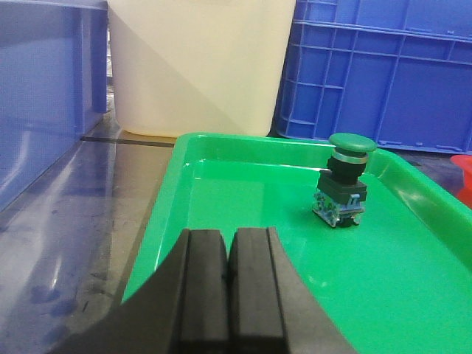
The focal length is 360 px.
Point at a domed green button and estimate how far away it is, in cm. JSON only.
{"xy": [355, 143], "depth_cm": 28.8}
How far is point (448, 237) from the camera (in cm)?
30.1
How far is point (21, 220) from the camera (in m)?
0.279
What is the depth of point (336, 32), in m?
0.474
